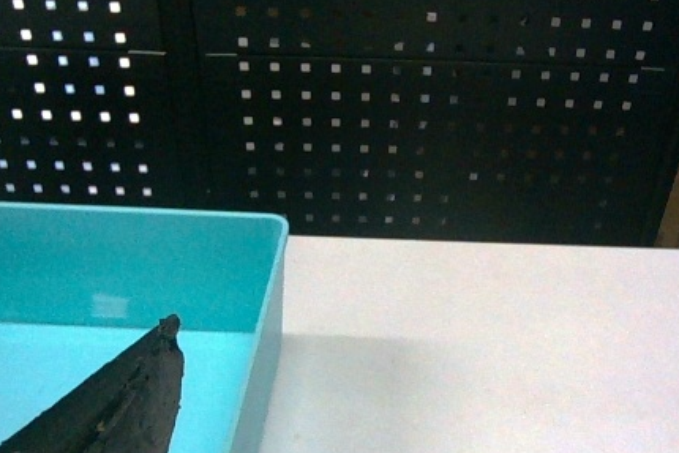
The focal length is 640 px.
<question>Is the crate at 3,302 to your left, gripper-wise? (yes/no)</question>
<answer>Yes</answer>
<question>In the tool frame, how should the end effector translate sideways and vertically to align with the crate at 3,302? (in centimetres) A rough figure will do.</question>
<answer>28 cm to the left, then 21 cm down</answer>
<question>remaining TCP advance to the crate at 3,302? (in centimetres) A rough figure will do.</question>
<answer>27 cm</answer>
